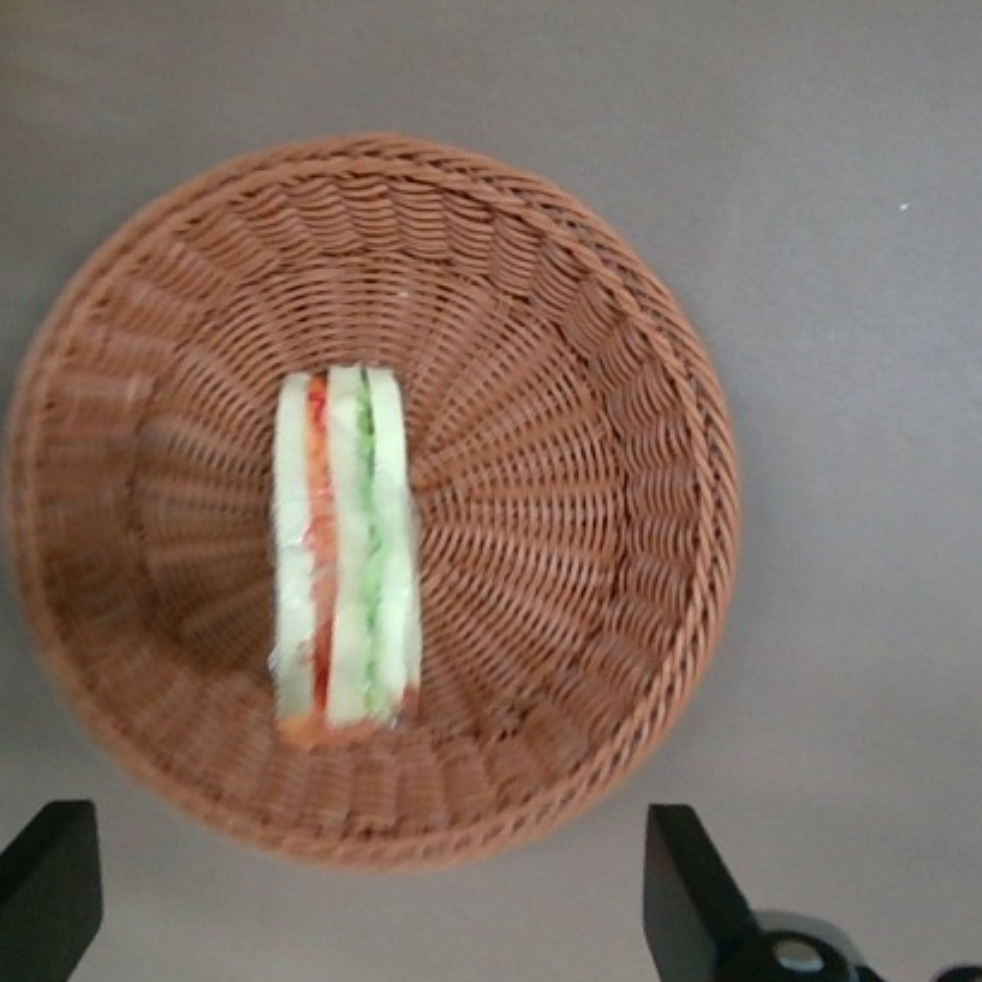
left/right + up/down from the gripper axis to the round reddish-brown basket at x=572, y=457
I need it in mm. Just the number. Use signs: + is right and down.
67, -38
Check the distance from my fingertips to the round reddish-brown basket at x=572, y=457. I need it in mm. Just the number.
261
